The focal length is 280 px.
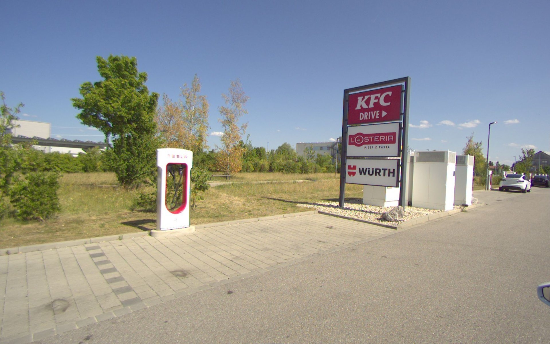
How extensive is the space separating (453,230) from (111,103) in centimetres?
1168

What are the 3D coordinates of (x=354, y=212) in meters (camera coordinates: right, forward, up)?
(2.60, 9.48, -1.23)

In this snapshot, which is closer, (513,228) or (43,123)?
(513,228)

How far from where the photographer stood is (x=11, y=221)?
20.3 feet

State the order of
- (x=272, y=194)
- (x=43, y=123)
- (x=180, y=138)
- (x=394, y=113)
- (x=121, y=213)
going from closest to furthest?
(x=121, y=213) < (x=394, y=113) < (x=272, y=194) < (x=180, y=138) < (x=43, y=123)

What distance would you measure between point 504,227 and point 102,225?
10777 mm

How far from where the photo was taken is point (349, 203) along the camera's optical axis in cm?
1159

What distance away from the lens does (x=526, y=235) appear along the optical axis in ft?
22.8

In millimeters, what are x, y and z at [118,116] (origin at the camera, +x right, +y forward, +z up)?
(-5847, 10397, 2050)

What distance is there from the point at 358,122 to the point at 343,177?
199 centimetres

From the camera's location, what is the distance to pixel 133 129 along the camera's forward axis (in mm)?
11810

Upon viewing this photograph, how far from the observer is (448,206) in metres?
11.4

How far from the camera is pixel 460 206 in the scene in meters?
11.9

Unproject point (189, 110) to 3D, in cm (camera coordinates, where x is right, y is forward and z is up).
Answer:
(-847, 2731, 587)

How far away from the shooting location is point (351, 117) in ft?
33.9

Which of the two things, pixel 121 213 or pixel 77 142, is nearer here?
pixel 121 213

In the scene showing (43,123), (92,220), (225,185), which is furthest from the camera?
(43,123)

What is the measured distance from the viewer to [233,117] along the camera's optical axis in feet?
90.5

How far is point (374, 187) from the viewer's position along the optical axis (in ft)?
37.5

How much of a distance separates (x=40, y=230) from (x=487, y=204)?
1754cm

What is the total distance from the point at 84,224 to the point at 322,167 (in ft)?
160

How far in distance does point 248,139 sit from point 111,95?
30217mm

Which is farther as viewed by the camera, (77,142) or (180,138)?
(77,142)
